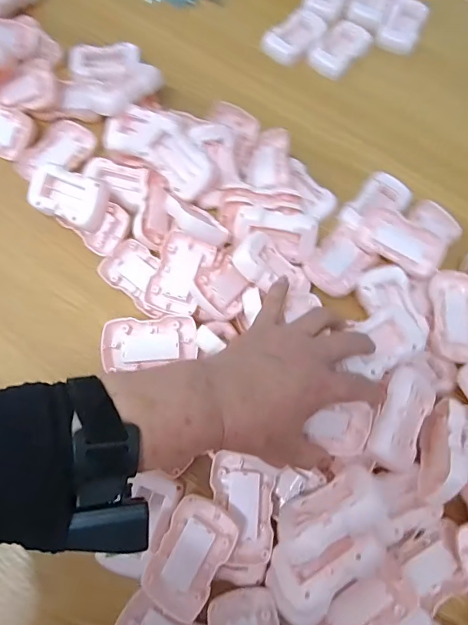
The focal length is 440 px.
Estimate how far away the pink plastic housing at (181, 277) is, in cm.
44.7
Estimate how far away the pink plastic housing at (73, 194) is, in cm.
46.3
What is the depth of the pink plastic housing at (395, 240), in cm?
47.6
